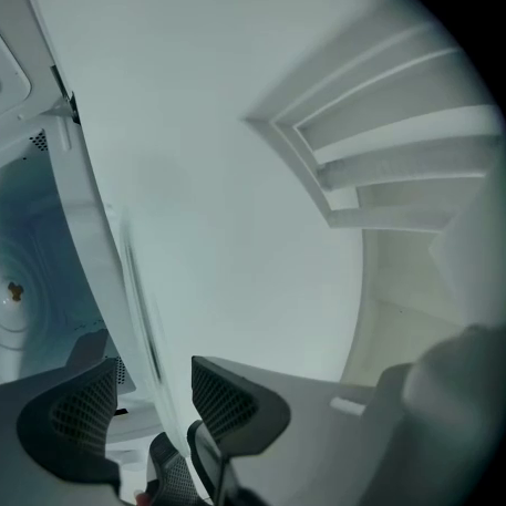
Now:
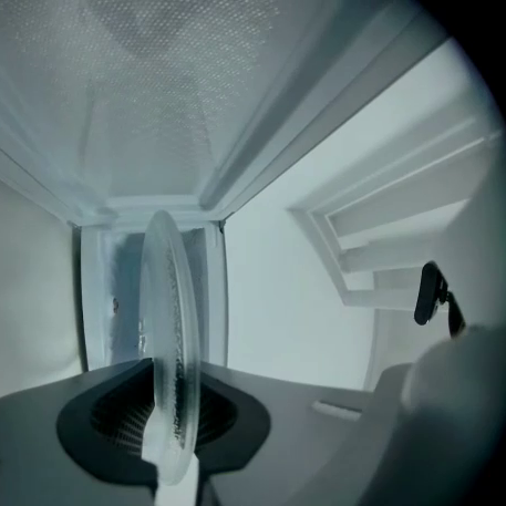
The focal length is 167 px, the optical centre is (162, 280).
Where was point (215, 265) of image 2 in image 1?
[72, 183]
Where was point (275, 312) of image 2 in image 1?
[250, 246]
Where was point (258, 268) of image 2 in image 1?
[218, 195]
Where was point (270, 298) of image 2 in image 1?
[241, 229]
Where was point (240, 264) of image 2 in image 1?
[193, 193]
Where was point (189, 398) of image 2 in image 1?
on the gripper
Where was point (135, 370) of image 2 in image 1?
on the gripper
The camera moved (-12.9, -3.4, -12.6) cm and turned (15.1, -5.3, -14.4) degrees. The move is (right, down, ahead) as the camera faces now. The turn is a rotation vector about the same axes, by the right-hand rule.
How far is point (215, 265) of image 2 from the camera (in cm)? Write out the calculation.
Match in image 1: (72, 183)
Lens distortion: too large to triangulate
Depth ≈ 26.3 cm
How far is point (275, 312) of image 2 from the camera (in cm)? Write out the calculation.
Match in image 1: (250, 246)
Lens distortion: too large to triangulate
Depth ≈ 65.0 cm
